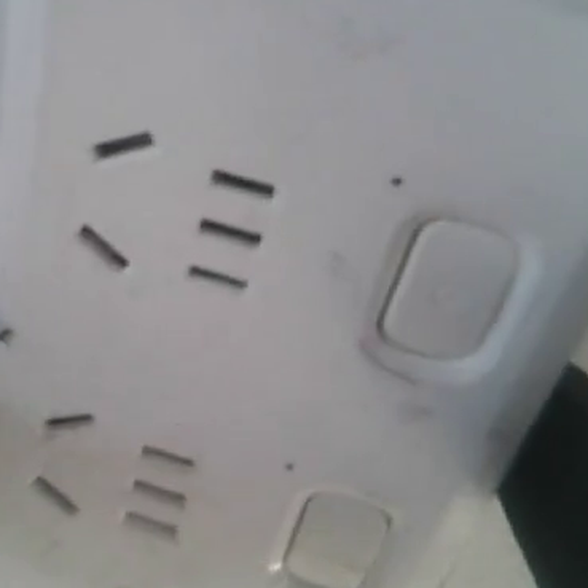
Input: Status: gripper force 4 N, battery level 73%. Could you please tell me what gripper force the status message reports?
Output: The status message reports a gripper force of 4 N.
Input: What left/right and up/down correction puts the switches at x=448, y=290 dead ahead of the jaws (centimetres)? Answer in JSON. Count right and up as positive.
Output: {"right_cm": 2.5, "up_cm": 3.1}
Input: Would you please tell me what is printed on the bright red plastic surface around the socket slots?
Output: The plastic surface around the slots is whitish grey rather than bright red, and no printing is visible on it.
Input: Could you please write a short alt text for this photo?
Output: A slightly blurry close-up of a power strip with slotted sockets and rocker switches.
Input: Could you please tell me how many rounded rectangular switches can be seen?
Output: Two switches.
